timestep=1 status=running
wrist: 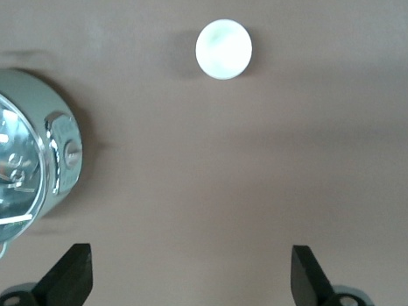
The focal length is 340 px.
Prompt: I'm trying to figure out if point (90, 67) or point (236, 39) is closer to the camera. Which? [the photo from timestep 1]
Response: point (236, 39)

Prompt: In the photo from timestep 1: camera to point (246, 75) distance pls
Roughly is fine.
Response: 546 mm

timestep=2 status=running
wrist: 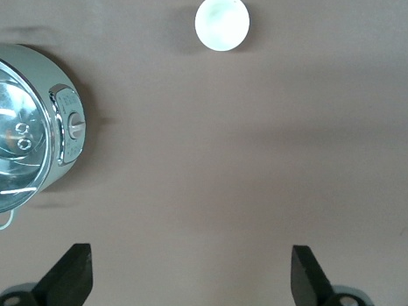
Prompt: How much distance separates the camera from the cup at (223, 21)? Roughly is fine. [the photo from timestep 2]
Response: 485 mm

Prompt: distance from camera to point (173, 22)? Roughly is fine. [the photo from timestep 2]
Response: 550 mm

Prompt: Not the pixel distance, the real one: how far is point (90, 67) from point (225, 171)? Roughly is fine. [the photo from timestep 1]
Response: 283 mm

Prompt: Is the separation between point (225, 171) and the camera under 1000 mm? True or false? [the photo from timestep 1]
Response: true

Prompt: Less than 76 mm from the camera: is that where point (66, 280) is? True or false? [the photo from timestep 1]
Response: false

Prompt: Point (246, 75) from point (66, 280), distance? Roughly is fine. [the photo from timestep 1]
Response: 467 mm

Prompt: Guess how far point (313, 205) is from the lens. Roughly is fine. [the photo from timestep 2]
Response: 636 mm

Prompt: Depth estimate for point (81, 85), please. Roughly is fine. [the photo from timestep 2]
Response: 585 mm

